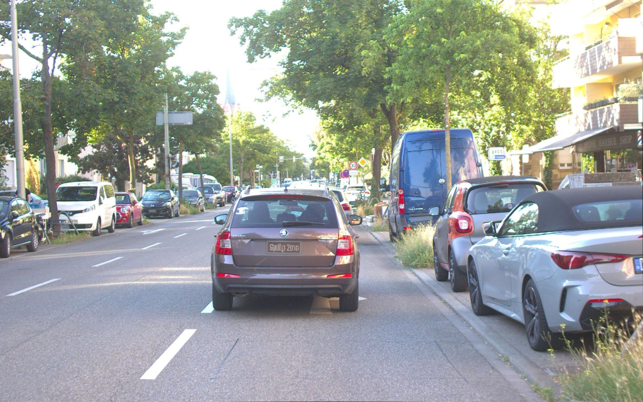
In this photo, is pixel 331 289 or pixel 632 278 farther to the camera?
pixel 331 289

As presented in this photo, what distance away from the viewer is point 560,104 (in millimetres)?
63461

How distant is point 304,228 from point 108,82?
2577 centimetres

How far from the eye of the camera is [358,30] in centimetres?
3544

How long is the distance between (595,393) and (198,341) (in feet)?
15.1

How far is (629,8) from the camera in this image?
50.9m

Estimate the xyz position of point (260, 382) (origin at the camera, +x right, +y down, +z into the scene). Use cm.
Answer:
(-46, 143, 890)

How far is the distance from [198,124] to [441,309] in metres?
48.7

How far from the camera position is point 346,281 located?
12384mm

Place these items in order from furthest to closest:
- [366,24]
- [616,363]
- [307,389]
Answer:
[366,24] > [307,389] > [616,363]

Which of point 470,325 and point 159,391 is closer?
point 159,391

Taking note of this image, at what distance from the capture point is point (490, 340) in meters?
11.4

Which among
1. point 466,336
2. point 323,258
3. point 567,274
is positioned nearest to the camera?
point 567,274

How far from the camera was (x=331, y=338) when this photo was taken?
11433 mm

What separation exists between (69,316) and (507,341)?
16.9 feet

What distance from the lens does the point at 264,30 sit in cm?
3792

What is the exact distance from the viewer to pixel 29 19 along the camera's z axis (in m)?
32.7

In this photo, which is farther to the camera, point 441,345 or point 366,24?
point 366,24

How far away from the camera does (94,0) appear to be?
36.3m

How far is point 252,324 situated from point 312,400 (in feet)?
13.9

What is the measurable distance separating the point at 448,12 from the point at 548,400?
13578 millimetres

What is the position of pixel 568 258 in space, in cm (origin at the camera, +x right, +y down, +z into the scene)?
(207, 50, 952)

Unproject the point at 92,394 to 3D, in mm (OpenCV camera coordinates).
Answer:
(-1667, 1440, 8439)
